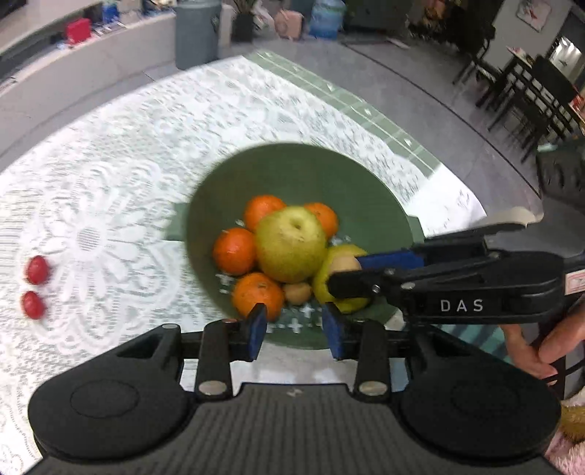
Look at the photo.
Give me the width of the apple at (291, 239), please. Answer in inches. 2.3 in
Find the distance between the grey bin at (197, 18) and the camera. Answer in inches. 37.2 in
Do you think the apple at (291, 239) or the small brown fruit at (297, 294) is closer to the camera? the apple
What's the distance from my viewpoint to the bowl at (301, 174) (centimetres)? 28.9 cm
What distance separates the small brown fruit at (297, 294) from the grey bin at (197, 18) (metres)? 1.440 m
